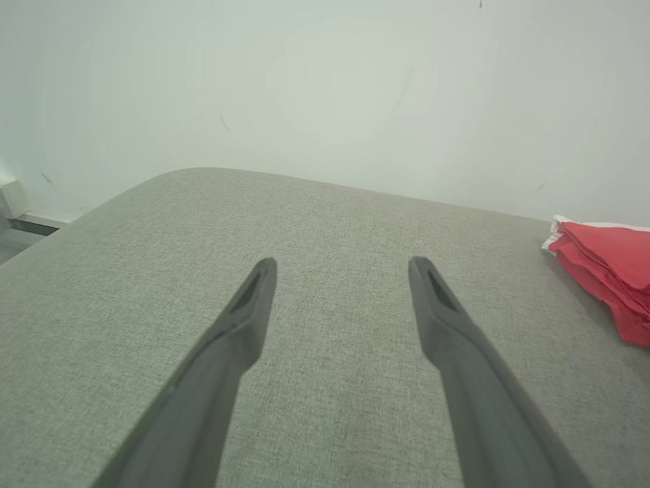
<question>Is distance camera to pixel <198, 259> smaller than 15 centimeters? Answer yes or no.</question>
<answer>No.</answer>
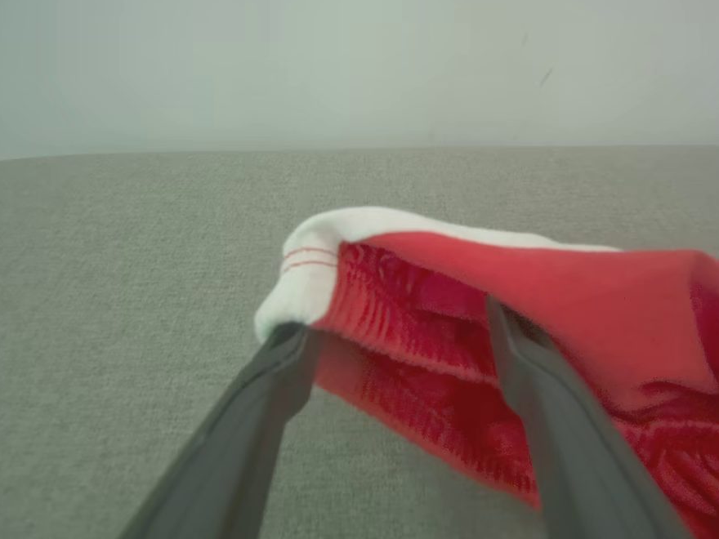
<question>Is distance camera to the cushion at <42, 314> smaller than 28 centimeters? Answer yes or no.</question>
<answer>Yes.</answer>
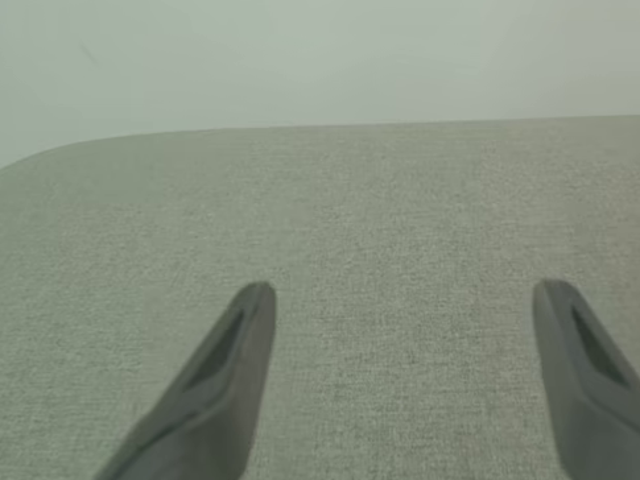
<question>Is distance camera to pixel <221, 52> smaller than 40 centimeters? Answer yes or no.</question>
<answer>No.</answer>
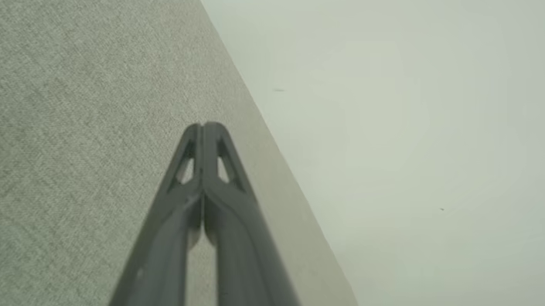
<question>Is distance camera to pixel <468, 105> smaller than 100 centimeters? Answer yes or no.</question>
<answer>Yes.</answer>
